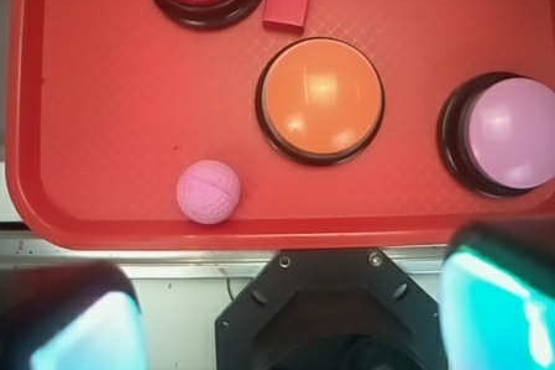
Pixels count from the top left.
<question>Would you say the orange button is wider than 16 centimetres? (yes/no)</question>
<answer>no</answer>
